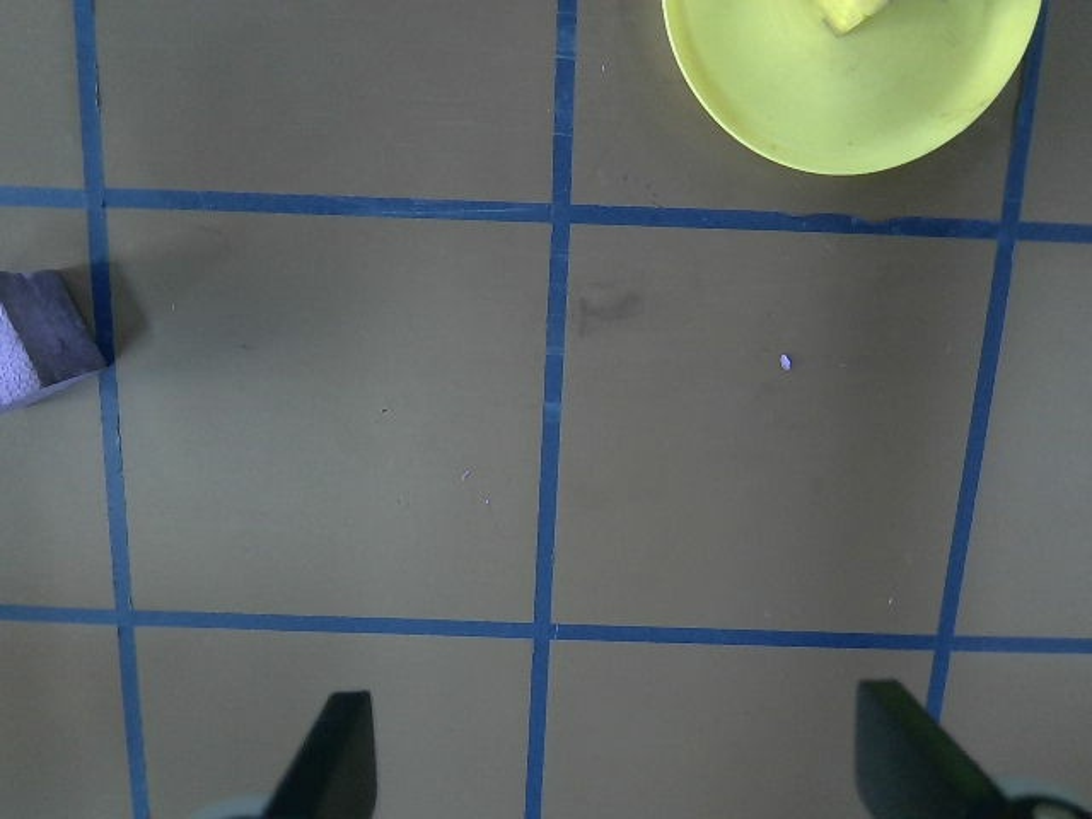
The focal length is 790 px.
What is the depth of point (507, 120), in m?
0.404
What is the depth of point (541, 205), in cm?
41.3
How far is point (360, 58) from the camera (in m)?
0.398
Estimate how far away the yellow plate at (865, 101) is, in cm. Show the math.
Actual size ≈ 15.4 cm
Edges: (690, 87), (1004, 87)
Apparent size = 1004 − 690 = 314 px
Depth = focal length × actual size ÷ apparent size = 790 × 15.4 ÷ 314 = 38.7 cm
